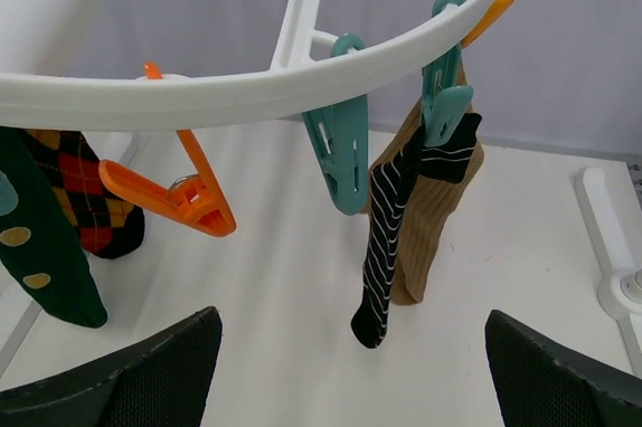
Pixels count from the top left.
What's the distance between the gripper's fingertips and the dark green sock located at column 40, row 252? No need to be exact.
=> 274 millimetres from the fingertips.
